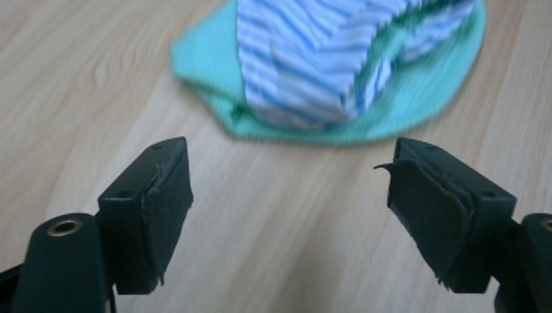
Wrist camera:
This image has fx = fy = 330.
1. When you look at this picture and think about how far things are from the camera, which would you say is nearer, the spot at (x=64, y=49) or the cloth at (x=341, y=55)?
the cloth at (x=341, y=55)
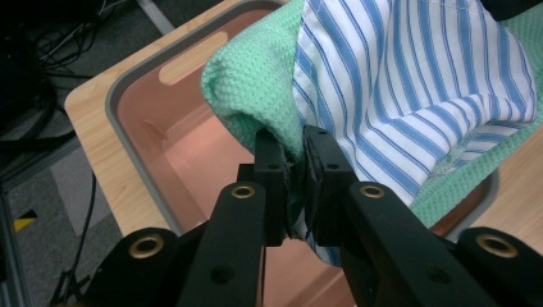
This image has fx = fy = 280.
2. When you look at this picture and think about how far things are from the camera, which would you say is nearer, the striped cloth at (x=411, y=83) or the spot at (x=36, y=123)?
the striped cloth at (x=411, y=83)
